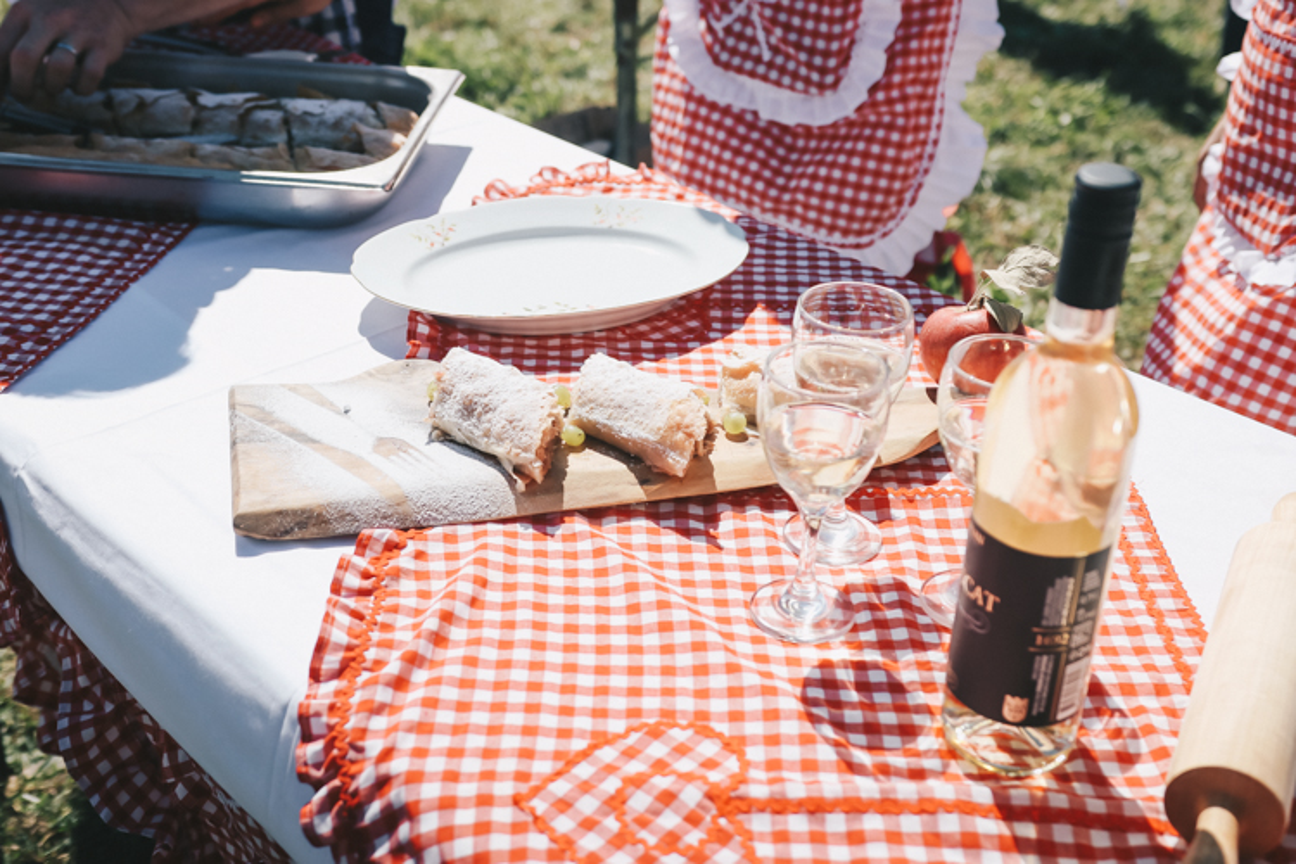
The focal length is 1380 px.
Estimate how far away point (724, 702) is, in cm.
70.1
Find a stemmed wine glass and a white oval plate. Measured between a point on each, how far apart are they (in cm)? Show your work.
Stemmed wine glass: at (816, 465), depth ≈ 69.2 cm
White oval plate: at (552, 263), depth ≈ 109.5 cm
Offset in the image plane ≈ 22.0 cm
Depth offset = 109.5 - 69.2 = 40.3 cm
Total distance = sqrt(offset in the image plane^2 + depth offset^2) = sqrt(22.0^2 + 40.3^2) = 45.9 cm
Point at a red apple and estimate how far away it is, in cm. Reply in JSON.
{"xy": [958, 330], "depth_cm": 88.8}
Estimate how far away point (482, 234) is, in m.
1.120
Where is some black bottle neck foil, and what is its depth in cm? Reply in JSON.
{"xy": [1098, 235], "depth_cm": 54.9}
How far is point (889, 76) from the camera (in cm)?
145.0
